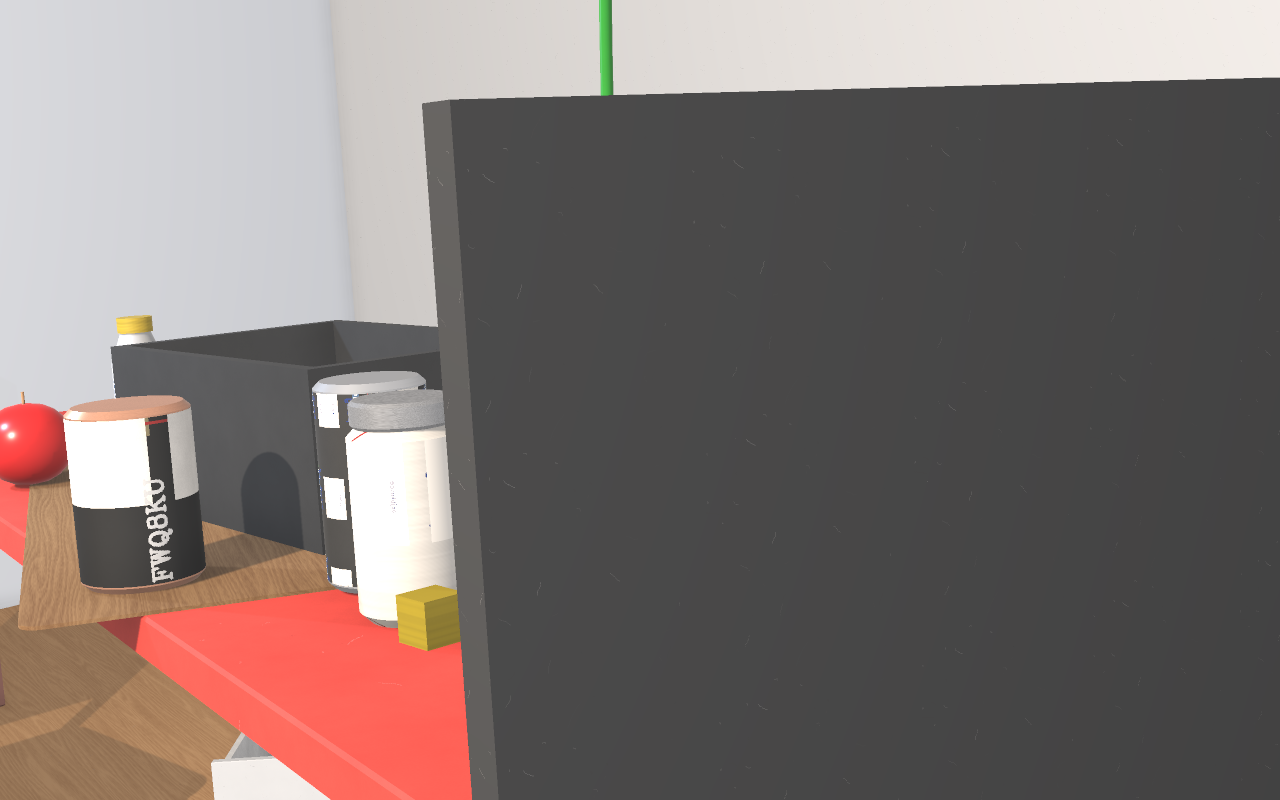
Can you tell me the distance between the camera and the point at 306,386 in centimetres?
102.5

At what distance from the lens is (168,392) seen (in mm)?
1179

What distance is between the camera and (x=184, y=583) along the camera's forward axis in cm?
98.1

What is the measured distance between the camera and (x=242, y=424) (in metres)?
1.098

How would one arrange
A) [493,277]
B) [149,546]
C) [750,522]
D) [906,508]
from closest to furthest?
[493,277]
[750,522]
[906,508]
[149,546]

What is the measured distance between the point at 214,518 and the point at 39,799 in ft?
6.623

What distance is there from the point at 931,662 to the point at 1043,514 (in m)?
0.081

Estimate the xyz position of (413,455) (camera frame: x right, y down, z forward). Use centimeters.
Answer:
(-11.9, 2.9, 85.0)

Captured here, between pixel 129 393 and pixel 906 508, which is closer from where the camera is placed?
pixel 906 508

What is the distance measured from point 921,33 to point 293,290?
2.197 metres

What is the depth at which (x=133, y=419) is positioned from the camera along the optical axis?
949 millimetres

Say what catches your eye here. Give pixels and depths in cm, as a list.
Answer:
- can [135, 493]: 95.4 cm
- block [428, 617]: 82.3 cm

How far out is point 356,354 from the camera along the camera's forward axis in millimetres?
1340

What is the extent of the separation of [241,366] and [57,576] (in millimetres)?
180

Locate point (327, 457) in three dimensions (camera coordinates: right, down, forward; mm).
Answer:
(-179, 33, 928)

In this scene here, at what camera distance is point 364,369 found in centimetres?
104.9

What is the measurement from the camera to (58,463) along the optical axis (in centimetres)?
134.0

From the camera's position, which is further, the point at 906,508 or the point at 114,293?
the point at 114,293
